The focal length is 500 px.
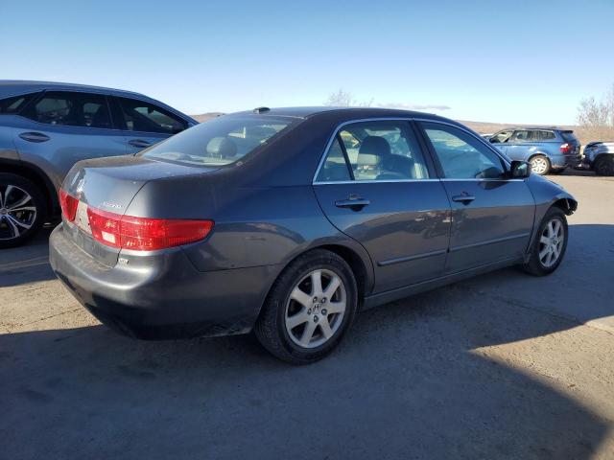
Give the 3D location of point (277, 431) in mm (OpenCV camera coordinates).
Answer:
(-142, 979, 2416)

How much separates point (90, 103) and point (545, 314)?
5108 mm

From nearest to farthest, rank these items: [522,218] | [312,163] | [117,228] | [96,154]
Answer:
[117,228] < [312,163] < [522,218] < [96,154]

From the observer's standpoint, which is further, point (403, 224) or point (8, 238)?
point (8, 238)

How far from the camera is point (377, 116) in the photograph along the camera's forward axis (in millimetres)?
3605

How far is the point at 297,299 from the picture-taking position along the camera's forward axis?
2939 mm

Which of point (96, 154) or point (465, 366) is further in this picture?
point (96, 154)

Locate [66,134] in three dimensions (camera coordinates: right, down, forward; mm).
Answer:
(-2572, -1022, 5336)

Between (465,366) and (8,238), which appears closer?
(465,366)

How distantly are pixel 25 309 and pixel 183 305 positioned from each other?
6.16 feet

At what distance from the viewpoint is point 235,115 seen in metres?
3.85

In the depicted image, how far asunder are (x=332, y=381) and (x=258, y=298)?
665 millimetres

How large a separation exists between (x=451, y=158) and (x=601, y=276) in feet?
7.59

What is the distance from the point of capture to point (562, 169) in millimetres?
16141

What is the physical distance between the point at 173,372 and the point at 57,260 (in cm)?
103

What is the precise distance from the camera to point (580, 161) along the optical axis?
16906 millimetres

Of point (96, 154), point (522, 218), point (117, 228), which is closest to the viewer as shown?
point (117, 228)

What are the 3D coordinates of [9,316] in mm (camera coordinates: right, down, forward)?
(-2131, 621, 3566)

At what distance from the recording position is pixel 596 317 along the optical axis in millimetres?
3947

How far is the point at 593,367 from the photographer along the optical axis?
319cm

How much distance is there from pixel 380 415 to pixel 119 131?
455 centimetres

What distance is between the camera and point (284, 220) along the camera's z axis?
2775 millimetres

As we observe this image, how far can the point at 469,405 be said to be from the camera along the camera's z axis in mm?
2693
